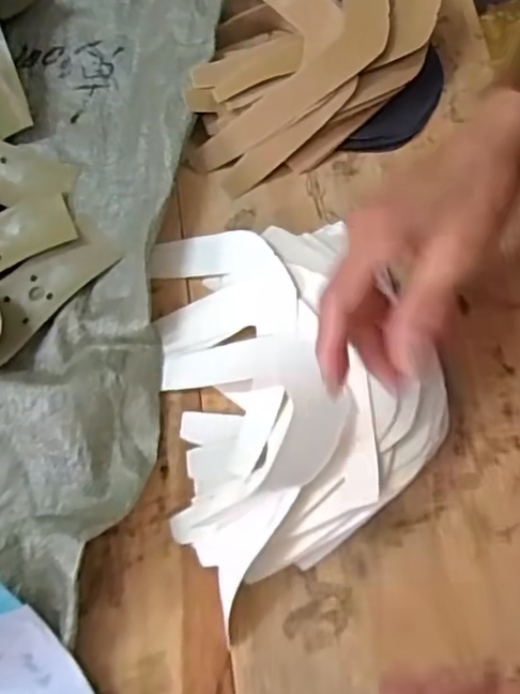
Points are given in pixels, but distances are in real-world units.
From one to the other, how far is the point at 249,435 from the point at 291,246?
0.116 m

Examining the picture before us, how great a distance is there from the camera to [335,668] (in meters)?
0.404

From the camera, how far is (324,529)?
38.3cm

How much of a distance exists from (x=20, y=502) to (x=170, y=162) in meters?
0.224

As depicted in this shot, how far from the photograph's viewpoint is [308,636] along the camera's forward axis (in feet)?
1.341

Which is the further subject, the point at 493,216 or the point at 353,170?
the point at 353,170

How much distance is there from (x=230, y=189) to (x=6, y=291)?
158mm

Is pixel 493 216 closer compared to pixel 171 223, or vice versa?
pixel 493 216

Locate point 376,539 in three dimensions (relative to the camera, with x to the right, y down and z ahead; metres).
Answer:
(0.070, 0.105, 0.407)

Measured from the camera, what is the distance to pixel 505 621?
0.390 m

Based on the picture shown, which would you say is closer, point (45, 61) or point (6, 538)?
point (6, 538)

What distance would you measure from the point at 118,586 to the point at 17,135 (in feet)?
0.963

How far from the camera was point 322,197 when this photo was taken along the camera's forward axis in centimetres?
42.2

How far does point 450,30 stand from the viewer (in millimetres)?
416

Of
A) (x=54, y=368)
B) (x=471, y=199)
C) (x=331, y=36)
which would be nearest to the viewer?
(x=471, y=199)

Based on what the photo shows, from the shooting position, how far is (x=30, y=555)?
0.405m

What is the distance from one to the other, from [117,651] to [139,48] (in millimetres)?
380

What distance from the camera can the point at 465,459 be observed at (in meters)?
0.398

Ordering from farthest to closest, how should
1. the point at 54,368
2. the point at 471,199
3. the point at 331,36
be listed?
the point at 54,368 > the point at 331,36 > the point at 471,199

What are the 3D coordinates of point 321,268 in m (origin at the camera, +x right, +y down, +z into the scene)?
(0.039, -0.051, 0.394)

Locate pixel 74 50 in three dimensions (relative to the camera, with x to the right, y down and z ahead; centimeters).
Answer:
(-13.9, -22.1, 45.5)

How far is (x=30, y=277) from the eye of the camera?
44.0 cm

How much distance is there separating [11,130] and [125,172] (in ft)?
0.283
